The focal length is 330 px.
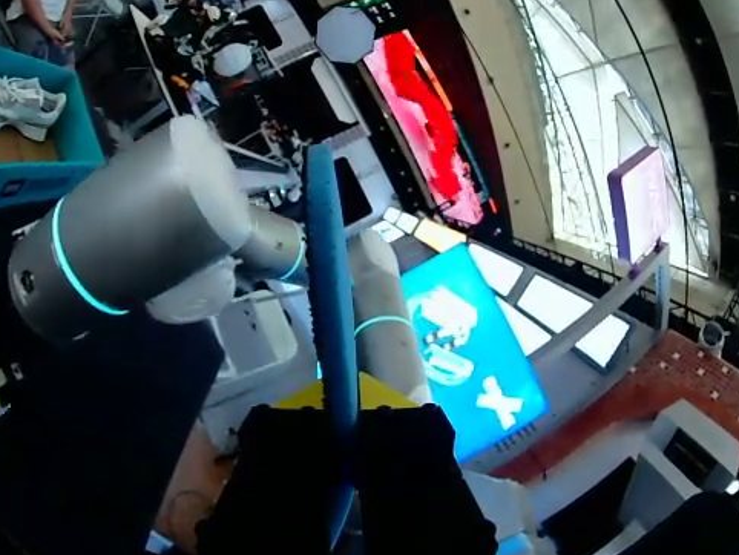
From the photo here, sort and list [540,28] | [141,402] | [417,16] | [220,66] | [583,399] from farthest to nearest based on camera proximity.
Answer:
[417,16] → [540,28] → [220,66] → [583,399] → [141,402]

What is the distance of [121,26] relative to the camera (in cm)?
130.9

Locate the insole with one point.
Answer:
(330, 272)

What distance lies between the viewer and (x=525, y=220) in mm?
6077

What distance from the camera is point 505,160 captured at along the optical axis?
560.2cm

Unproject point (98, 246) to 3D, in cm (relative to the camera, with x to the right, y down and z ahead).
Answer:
(-15.1, -1.4, 13.5)

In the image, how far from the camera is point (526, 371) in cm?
149.0

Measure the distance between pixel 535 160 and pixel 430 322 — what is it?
5374 millimetres

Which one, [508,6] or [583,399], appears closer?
[583,399]

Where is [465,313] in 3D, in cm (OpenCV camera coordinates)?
(48.5, 18.7, 159.2)

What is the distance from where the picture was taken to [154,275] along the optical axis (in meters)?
0.163

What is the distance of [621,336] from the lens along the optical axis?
2231mm

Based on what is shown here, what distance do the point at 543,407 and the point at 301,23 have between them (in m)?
7.511

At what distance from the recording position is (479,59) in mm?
4638

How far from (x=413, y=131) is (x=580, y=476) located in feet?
21.458

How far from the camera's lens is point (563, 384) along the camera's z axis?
2.307m

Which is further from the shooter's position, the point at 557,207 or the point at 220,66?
the point at 557,207

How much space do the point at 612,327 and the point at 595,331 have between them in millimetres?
180
